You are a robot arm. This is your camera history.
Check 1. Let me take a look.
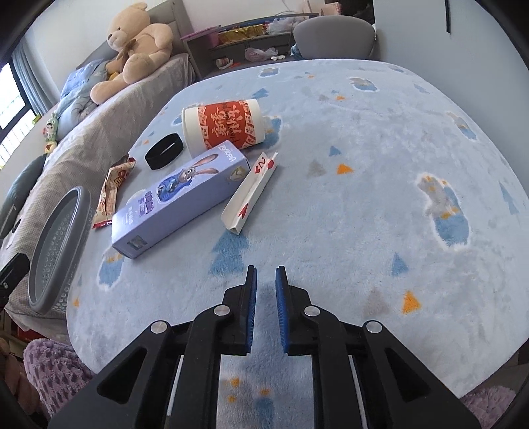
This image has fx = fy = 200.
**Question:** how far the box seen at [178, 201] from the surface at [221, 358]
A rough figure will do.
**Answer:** 13 cm

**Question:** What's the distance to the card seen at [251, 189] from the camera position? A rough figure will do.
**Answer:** 17 cm

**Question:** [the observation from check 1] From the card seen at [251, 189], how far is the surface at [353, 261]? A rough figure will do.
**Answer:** 10 cm

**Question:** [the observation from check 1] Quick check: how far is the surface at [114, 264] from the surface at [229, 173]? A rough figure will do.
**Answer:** 16 cm

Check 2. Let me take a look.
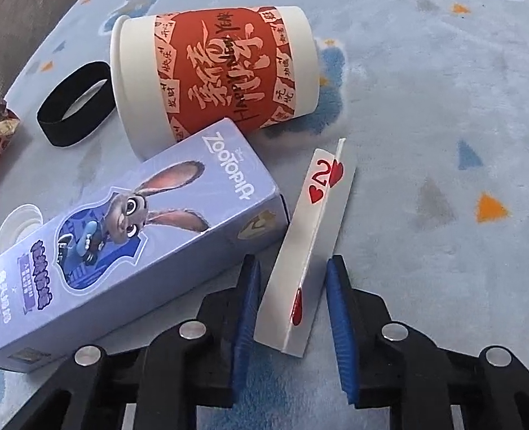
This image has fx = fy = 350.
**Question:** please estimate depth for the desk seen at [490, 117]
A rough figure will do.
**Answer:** 15 cm

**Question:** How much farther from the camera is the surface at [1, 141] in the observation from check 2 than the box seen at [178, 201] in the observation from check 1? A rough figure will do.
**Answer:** 4 cm

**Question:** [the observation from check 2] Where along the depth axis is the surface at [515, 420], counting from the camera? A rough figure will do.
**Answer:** 5 cm

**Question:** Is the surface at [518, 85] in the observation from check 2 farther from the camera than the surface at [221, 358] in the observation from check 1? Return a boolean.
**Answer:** True

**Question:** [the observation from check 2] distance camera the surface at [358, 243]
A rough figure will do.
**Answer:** 13 cm

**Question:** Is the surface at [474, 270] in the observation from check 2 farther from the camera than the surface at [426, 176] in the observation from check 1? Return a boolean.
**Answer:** False

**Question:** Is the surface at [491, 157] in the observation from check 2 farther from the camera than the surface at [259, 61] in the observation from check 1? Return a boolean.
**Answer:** False

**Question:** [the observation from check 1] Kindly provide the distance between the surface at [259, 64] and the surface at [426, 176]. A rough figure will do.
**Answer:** 122 cm

